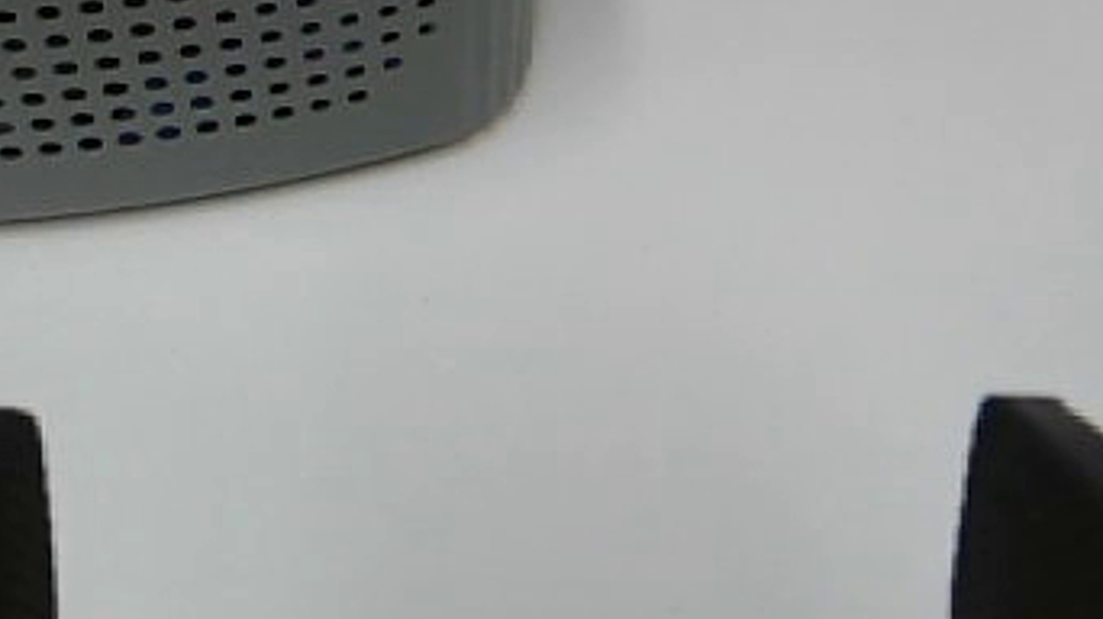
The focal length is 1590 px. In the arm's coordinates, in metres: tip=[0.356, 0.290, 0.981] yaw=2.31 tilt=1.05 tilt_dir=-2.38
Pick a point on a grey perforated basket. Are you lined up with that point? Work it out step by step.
Grey perforated basket: pixel (124, 8)
Spot straight below the gripper: below the picture
Gap right in the picture ≈ -0.092 m
Gap up in the picture ≈ 0.211 m
Picture right, in the arm's axes = (cos(yaw), sin(yaw)) = (cos(2.31), sin(2.31)) = (-0.674, 0.739)
Picture up, in the arm's axes = (-sin(yaw), cos(yaw)) = (-0.739, -0.674)
Move = gap right × picture right + gap up × picture up = -0.092 × (-0.674, 0.739) + 0.211 × (-0.739, -0.674) = (-0.094, -0.210) m
Target = tip + move = (0.356, 0.290) + (-0.094, -0.210) = (0.262, 0.080) m
Distance to move = √((-0.094)² + (-0.210)²) = 0.230 m
Lined up (within 0.02 m)? 0.230 ≥ 0.02, so no
